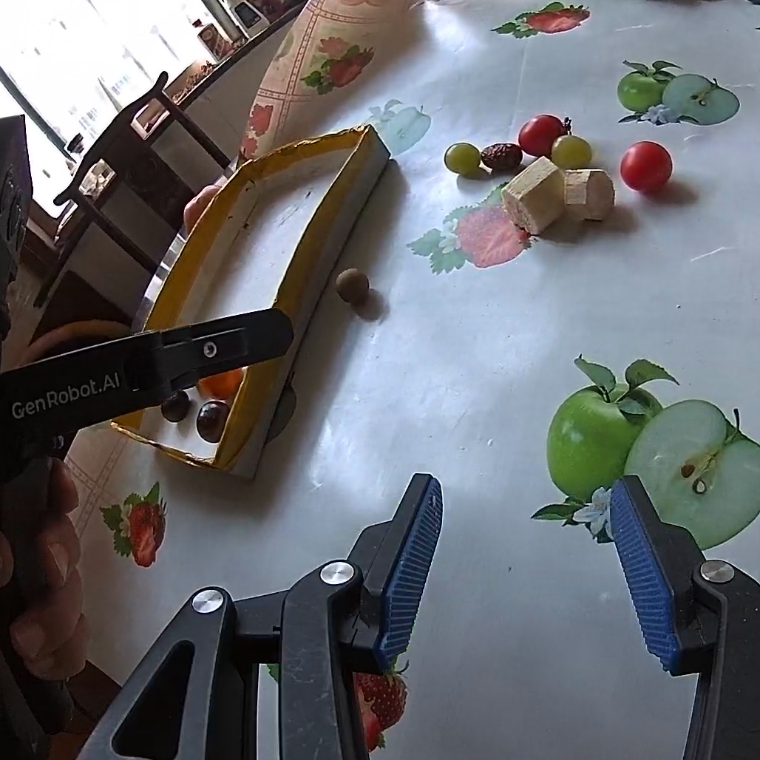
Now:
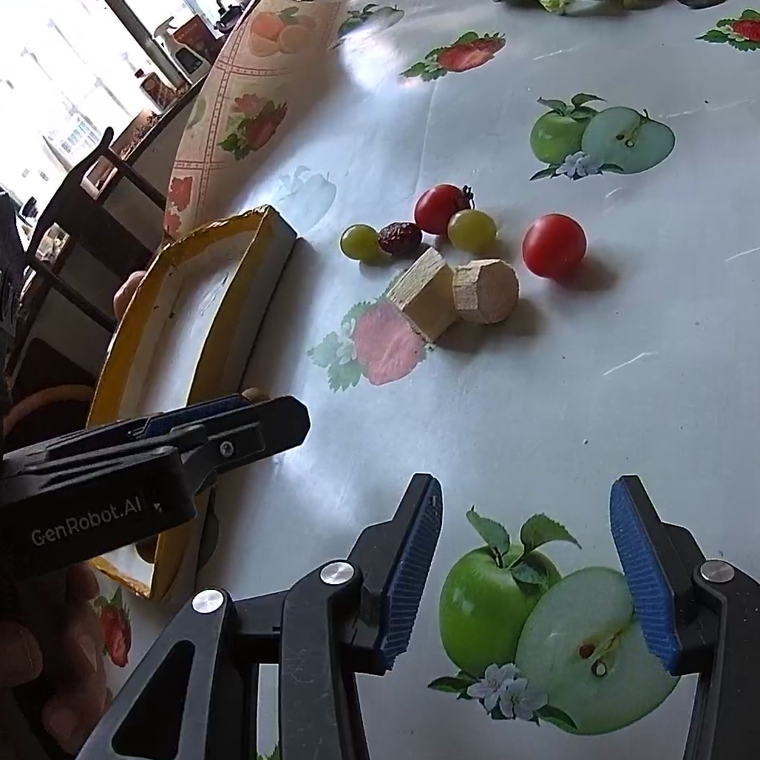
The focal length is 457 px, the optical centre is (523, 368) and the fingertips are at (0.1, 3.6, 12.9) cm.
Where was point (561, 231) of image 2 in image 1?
[652, 155]
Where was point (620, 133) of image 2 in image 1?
[694, 94]
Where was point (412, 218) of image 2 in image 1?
[515, 140]
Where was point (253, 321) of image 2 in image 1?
[346, 224]
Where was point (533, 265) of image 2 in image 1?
[628, 179]
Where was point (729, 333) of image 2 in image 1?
out of view
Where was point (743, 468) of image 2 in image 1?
out of view
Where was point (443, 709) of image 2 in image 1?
[546, 539]
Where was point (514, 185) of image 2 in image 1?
[605, 125]
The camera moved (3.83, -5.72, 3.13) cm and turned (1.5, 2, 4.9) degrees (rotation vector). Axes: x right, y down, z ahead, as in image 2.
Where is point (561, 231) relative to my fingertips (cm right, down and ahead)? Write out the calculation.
Same point in image 1: (652, 155)
Lens distortion: too large to triangulate
Depth ≈ 20.3 cm
Right of the camera ≈ 1.7 cm
Down from the camera ≈ -6.3 cm
From the fingertips = (right, down, depth) − fingertips = (1.7, -6.3, 20.3) − (0.1, 3.6, 12.9) = (1.6, -9.9, 7.4) cm
Between the fingers? no
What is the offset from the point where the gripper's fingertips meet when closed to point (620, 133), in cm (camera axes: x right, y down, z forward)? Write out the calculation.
Same point in image 1: (694, 94)
Lens distortion: too large to triangulate
Depth ≈ 24.9 cm
Right of the camera ≈ 6.0 cm
Down from the camera ≈ -14.4 cm
From the fingertips = (right, down, depth) − fingertips = (6.0, -14.4, 24.9) − (0.1, 3.6, 12.9) = (5.9, -18.0, 12.0) cm
Between the fingers? no
